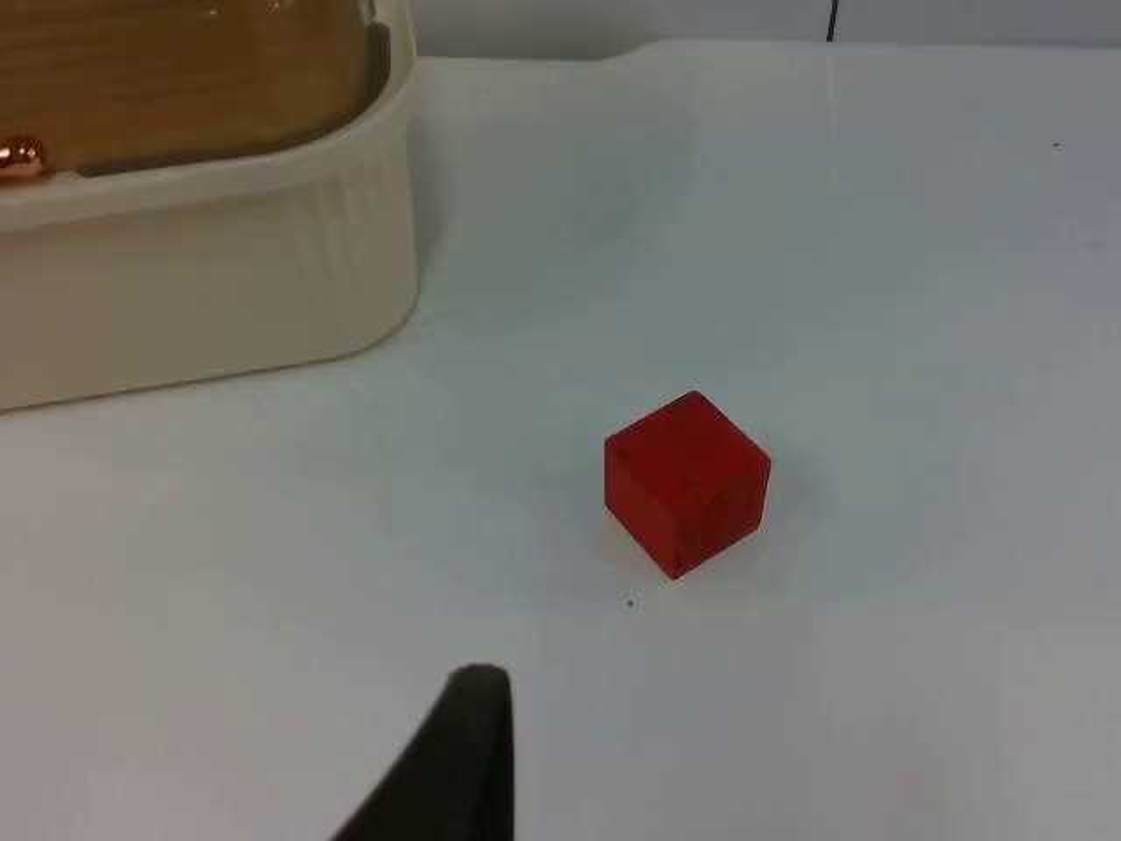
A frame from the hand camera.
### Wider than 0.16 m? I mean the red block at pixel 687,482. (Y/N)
N

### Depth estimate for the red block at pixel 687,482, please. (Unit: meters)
0.427

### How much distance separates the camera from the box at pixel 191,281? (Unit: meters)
0.476

